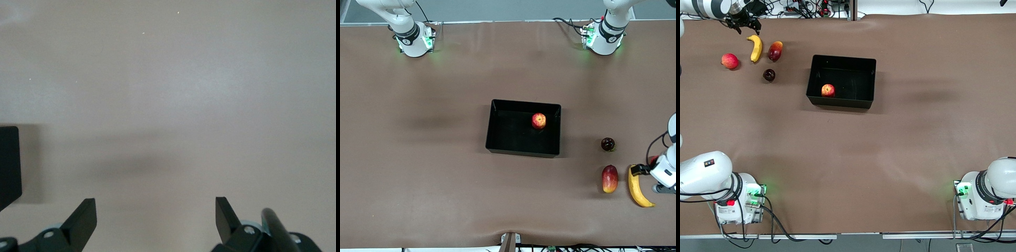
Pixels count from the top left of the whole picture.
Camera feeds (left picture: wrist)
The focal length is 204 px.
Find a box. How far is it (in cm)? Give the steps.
Pixel: (9, 163)
Opposite edges: (10, 126), (10, 203)
Apparent size = 203 - 126 = 77 px
True size ~ 22.1 cm
Depth = focal length * true size / apparent size = 204 * 22.1 / 77 = 58.6 cm
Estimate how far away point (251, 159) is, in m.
0.610
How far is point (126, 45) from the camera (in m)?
0.582
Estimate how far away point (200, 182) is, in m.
0.621
